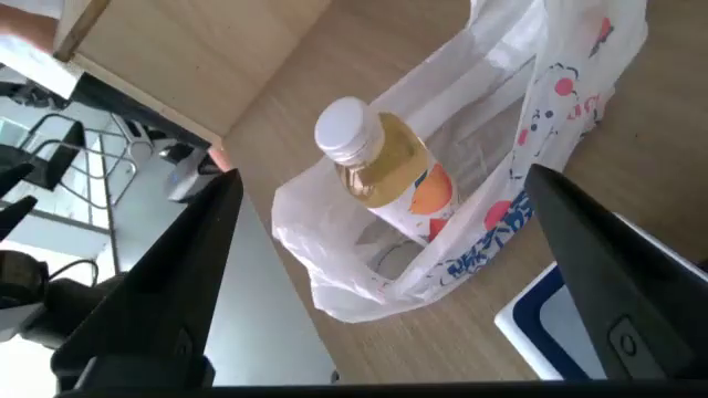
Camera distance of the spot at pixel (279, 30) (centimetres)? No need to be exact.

Roughly 62 cm.

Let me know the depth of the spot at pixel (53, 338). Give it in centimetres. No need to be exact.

Maybe 46 cm.

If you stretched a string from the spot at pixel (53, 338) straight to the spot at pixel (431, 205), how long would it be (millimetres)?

Around 510 mm.

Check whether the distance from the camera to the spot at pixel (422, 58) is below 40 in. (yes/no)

yes

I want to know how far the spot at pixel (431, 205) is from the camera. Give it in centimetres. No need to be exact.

27 cm or so.

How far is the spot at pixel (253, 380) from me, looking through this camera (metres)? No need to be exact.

Around 1.39 m.

